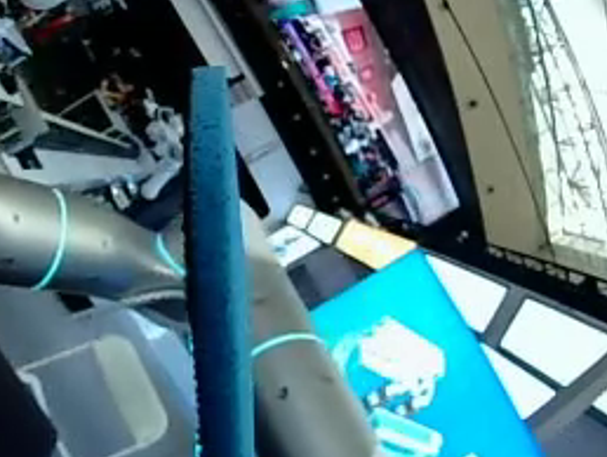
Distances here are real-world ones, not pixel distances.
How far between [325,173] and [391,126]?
111.1cm

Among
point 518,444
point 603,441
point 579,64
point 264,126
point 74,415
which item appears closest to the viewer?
point 518,444

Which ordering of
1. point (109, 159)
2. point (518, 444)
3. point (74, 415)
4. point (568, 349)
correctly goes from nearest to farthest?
1. point (518, 444)
2. point (74, 415)
3. point (568, 349)
4. point (109, 159)

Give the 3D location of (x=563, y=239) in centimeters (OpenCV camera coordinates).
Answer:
(328.4, 6.6, 567.0)

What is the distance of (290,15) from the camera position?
6.211 meters

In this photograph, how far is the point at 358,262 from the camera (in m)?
6.480

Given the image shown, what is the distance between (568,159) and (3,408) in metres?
6.064

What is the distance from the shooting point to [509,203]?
20.009 ft

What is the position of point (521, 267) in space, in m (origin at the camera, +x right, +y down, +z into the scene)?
(2.651, 0.418, 5.631)

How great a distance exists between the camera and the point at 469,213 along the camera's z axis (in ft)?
21.313

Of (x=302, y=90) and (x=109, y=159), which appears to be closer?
(x=109, y=159)

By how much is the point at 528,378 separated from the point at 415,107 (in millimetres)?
4320

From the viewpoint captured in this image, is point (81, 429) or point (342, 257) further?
point (342, 257)

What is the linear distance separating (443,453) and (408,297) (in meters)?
0.528

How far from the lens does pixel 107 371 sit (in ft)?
5.332

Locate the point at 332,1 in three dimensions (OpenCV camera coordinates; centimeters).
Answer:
(45.8, -306.6, 623.6)

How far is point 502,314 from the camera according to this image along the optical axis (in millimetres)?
3816

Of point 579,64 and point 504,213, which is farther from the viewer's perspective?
point 504,213

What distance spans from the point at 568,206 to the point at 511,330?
2.834 m

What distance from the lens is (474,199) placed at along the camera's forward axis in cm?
633.1

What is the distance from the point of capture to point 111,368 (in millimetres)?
1628

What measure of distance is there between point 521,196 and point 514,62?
1.707 metres

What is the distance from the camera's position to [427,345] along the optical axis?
1566mm
